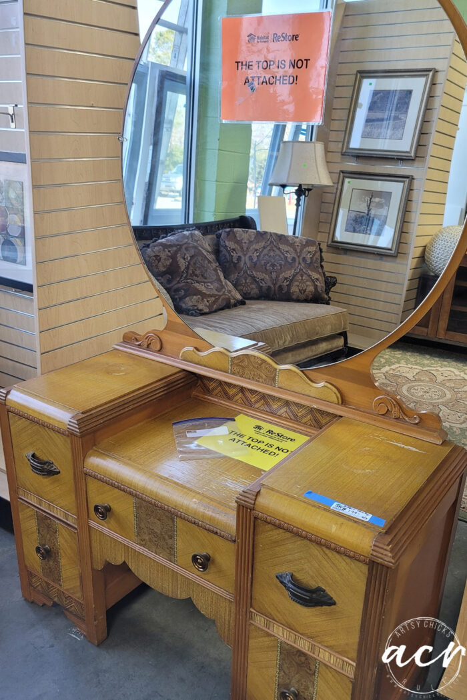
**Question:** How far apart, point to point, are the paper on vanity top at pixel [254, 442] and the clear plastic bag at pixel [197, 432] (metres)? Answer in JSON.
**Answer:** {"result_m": 0.17}

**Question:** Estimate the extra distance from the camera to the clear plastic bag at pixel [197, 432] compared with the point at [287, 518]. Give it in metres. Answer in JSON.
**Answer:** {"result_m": 0.47}

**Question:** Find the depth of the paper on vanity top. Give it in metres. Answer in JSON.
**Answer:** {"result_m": 2.30}

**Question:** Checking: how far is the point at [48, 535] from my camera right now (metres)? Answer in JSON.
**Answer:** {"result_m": 2.47}

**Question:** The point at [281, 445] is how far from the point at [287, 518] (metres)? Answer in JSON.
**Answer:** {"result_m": 0.39}

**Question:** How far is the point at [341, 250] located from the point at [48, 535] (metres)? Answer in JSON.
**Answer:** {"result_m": 1.20}

